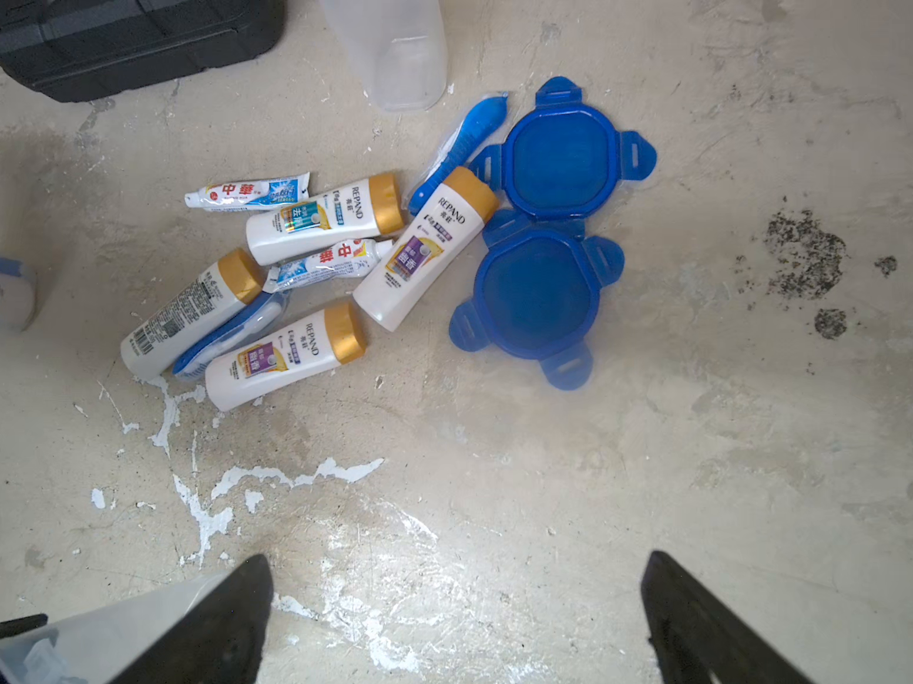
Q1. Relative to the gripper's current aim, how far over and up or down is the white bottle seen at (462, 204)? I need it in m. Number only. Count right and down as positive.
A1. (0.004, -0.050)

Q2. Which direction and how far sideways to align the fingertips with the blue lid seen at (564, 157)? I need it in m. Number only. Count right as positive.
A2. 0.078

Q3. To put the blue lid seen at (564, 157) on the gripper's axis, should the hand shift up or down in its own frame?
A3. up

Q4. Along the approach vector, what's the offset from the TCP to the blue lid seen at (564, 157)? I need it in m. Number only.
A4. 0.254

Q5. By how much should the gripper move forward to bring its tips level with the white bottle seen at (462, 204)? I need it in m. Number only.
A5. 0.228

